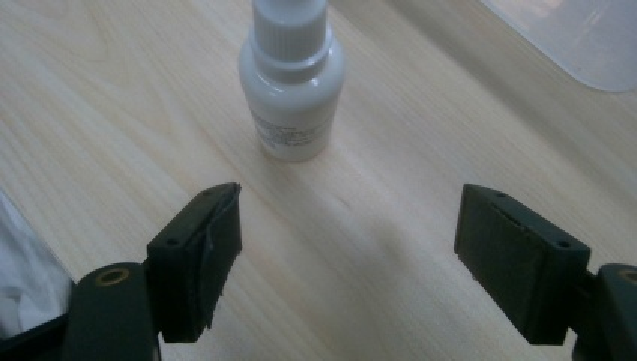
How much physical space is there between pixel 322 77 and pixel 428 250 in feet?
0.276

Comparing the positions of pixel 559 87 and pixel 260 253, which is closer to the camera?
pixel 260 253

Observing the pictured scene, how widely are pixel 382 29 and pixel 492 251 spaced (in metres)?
0.116

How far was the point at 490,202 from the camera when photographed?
8.2 centimetres

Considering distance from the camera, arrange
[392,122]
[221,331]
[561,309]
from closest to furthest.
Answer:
1. [561,309]
2. [221,331]
3. [392,122]

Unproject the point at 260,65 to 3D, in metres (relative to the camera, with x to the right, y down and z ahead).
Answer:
(-0.014, -0.029, 0.082)

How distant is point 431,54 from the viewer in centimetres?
15.2

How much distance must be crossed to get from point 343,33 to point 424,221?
9.3cm

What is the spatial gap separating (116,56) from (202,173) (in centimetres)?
6.7

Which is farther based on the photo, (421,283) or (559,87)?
(559,87)

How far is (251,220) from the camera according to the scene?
0.427 ft

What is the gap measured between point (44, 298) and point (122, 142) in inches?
4.96

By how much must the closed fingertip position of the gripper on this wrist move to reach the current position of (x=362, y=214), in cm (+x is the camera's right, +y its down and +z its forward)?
(0.9, 0.7, 2.1)

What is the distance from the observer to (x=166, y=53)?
5.70 inches

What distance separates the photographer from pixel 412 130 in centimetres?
14.3

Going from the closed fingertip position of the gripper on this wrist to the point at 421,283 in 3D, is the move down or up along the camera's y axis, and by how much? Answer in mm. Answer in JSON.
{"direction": "down", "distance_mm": 34}

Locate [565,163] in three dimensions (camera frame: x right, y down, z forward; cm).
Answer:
(11.0, -0.8, 14.4)

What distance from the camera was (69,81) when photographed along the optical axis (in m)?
0.140

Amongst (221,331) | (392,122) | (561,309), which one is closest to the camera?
(561,309)

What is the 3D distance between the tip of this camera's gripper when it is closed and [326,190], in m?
0.023

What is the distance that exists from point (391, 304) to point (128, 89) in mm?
141

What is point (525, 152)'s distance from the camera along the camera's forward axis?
0.144m

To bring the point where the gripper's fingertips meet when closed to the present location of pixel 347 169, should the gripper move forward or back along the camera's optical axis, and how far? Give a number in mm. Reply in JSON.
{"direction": "forward", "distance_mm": 25}

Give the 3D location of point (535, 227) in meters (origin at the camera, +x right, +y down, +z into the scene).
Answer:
(0.046, 0.010, 0.069)

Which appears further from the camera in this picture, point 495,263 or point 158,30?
point 158,30

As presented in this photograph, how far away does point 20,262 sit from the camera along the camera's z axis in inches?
7.35

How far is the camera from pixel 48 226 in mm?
125
